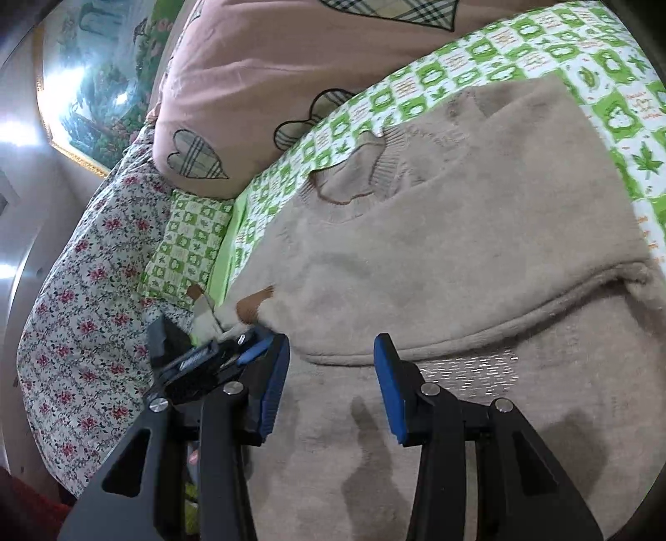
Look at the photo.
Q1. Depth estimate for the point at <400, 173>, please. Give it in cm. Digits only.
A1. 22.0

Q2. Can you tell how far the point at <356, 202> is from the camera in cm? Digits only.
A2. 26.3

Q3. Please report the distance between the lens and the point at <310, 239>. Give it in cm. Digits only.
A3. 29.9

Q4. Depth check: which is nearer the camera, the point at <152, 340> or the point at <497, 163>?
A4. point at <497, 163>

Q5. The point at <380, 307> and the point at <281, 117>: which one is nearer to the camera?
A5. point at <380, 307>

